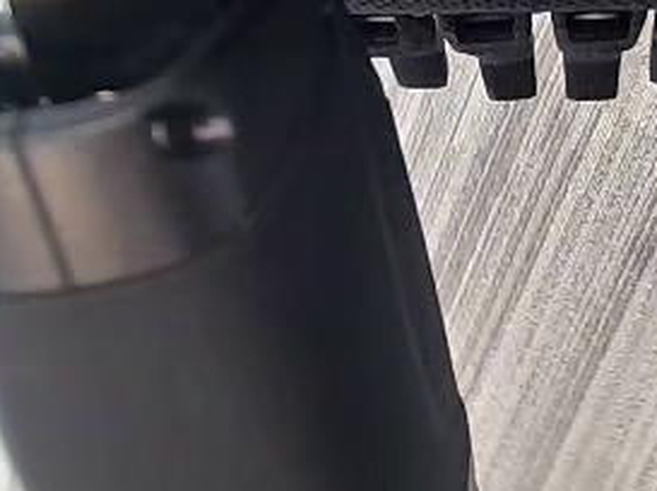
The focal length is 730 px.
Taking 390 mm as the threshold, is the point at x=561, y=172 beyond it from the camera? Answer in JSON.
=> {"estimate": true}
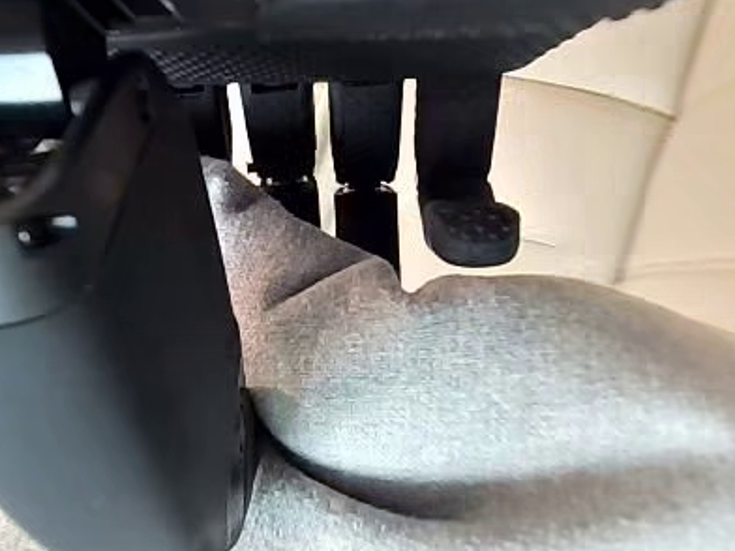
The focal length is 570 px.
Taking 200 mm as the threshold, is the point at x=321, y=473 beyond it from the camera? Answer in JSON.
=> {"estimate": false}
